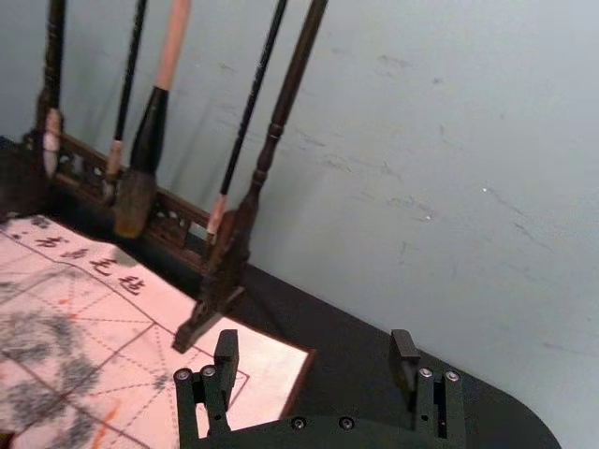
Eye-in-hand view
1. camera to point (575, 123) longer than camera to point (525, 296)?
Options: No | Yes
No
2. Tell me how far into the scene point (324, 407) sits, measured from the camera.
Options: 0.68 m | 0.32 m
0.32 m
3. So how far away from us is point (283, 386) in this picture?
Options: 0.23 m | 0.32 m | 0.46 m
0.32 m
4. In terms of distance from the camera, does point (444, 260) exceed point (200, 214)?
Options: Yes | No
Yes
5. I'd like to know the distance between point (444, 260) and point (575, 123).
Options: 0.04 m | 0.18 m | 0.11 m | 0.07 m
0.18 m
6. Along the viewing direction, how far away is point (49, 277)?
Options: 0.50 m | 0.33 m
0.33 m
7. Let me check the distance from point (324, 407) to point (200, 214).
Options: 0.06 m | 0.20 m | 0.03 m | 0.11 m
0.20 m
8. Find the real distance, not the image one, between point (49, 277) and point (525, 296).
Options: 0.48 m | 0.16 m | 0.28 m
0.48 m
